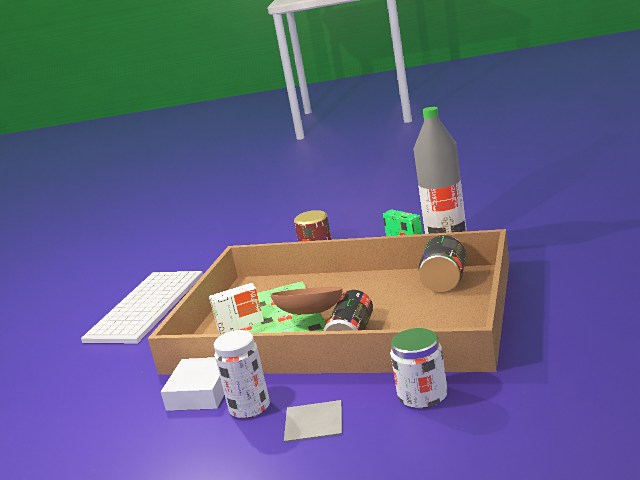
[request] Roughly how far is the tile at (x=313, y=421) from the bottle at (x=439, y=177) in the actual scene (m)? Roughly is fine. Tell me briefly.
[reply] About 0.6 m.
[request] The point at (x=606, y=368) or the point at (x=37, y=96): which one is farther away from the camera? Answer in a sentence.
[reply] I think the point at (x=37, y=96).
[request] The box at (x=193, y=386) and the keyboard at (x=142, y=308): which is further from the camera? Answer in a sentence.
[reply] The keyboard is farther.
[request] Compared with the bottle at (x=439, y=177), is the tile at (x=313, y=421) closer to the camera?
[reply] Yep
